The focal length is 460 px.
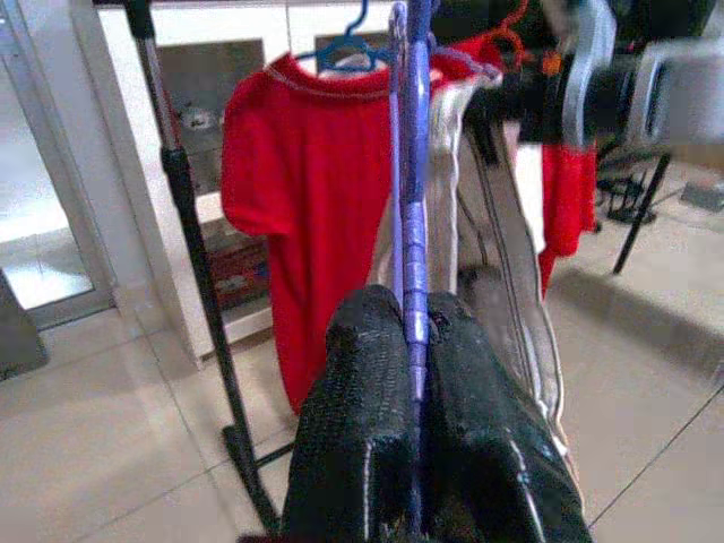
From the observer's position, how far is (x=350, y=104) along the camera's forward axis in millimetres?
594

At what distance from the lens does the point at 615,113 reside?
0.267 metres

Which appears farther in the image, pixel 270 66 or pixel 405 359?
pixel 270 66

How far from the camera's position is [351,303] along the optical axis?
86 mm

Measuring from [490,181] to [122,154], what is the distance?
2.913ft

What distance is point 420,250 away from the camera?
91 mm

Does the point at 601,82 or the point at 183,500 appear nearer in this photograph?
the point at 601,82

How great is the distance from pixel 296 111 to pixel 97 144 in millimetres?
752

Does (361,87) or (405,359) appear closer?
(405,359)

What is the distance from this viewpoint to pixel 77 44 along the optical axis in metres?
1.008

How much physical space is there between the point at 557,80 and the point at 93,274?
56.04 inches

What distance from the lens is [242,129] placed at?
2.146 ft

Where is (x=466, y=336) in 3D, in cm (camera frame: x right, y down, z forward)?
(1.7, 1.1, 7.6)

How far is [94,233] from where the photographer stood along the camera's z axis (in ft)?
4.188

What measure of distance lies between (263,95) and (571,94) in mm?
461

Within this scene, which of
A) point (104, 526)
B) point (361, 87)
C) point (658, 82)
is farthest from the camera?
point (104, 526)

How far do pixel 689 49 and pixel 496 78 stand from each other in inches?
4.31

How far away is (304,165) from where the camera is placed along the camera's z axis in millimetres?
653

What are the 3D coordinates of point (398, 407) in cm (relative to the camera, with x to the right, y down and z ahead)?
(0.5, 1.8, 6.1)

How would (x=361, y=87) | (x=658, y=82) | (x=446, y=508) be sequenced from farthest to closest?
1. (x=361, y=87)
2. (x=658, y=82)
3. (x=446, y=508)

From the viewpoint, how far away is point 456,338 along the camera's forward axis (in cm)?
7.5

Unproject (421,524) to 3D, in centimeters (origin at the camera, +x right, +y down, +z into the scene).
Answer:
(0.8, 3.6, 6.4)

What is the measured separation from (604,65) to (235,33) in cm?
78.1
